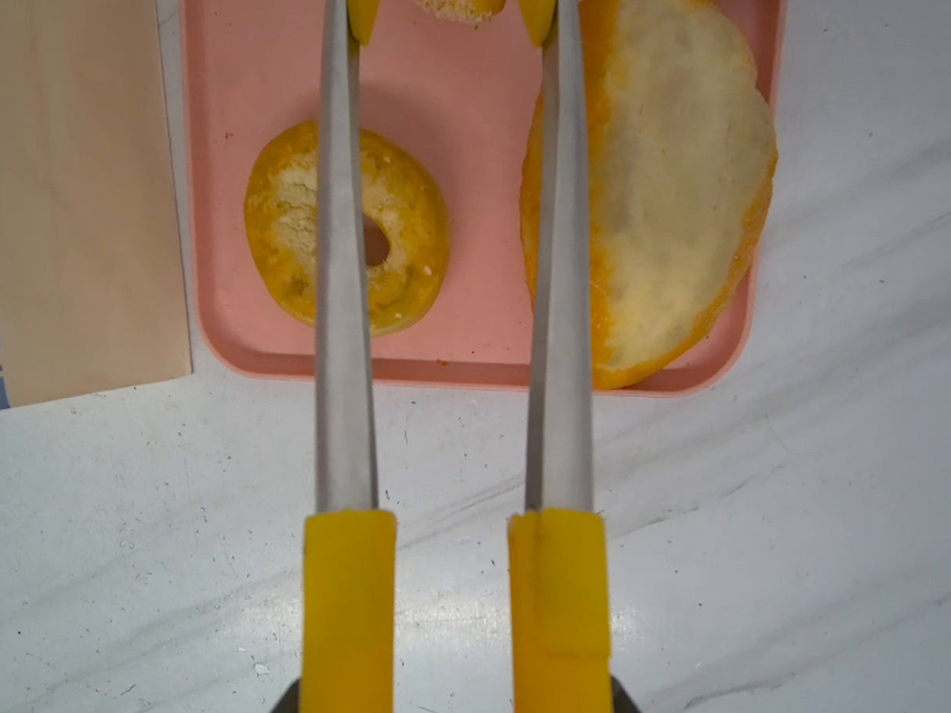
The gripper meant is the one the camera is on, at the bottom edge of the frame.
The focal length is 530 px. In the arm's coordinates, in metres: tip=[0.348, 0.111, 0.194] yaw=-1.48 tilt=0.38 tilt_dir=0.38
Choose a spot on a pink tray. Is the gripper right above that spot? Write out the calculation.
Pink tray: pixel (447, 79)
Going straight down, the gripper lands at: (499, 474)
Offset right in the image: about -0.026 m
Offset up in the image: about 0.178 m
Image right, in the arm's axes = (cos(yaw), sin(yaw)) = (cos(-1.48), sin(-1.48)) = (0.091, -0.996)
Image up, in the arm's axes = (-sin(yaw), cos(yaw)) = (0.996, 0.091)
Move = offset right * image right + offset up * image up = -0.026 * (0.091, -0.996) + 0.178 * (0.996, 0.091) = (0.175, 0.042) m
Goal = tip + move = (0.348, 0.111) + (0.175, 0.042) = (0.523, 0.153) m
Length of the move = sqrt(0.175^2 + 0.042^2) = 0.180 m
Lined up (within 0.02 m)? 0.180 >= 0.02, so no
